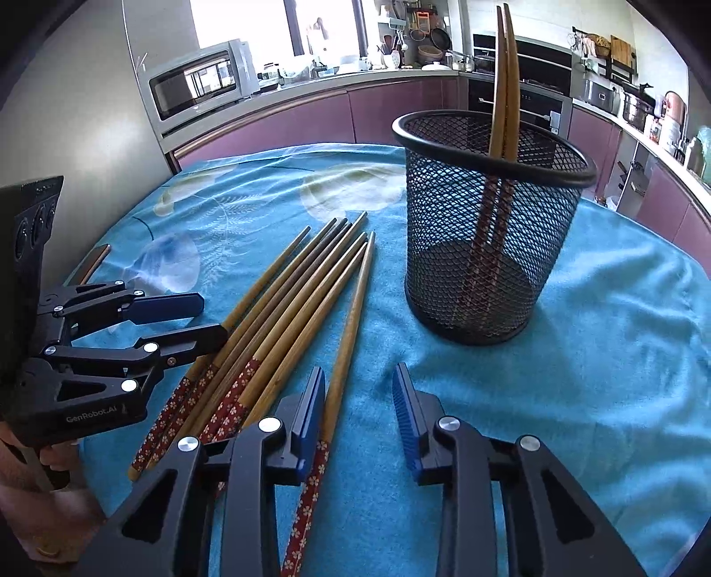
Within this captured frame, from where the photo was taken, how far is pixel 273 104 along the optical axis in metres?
0.651

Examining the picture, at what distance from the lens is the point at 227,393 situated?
0.420 feet

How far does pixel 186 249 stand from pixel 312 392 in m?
0.223

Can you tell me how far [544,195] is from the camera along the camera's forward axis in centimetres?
6.7

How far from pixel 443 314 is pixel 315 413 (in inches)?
3.09

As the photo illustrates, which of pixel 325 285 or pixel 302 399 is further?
pixel 325 285

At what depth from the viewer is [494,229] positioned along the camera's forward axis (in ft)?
0.277

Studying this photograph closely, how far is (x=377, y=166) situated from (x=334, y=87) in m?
0.852

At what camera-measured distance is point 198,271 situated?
206 millimetres

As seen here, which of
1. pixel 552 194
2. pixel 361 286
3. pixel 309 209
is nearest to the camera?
pixel 552 194

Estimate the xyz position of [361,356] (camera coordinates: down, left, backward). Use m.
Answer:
(0.025, -0.003, -0.139)

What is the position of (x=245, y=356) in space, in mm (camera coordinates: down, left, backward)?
(27, 62, -142)

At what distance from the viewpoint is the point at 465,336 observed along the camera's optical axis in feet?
0.434

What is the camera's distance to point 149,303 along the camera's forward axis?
14.1cm

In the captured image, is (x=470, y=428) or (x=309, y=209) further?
(x=309, y=209)

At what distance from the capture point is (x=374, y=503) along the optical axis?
0.303 feet

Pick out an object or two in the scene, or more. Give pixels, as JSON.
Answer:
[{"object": "black mesh cup", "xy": [489, 231]}, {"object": "microwave", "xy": [200, 80]}]

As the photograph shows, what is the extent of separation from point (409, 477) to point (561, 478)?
66mm
